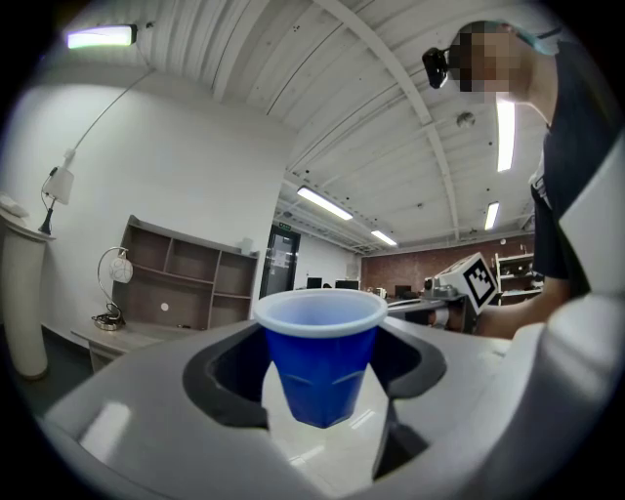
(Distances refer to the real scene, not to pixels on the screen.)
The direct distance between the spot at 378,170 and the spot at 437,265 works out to 379 centimeters.
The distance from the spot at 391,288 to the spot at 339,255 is 217 centimeters.
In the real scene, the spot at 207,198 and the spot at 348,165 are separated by 194 centimeters, point to point.
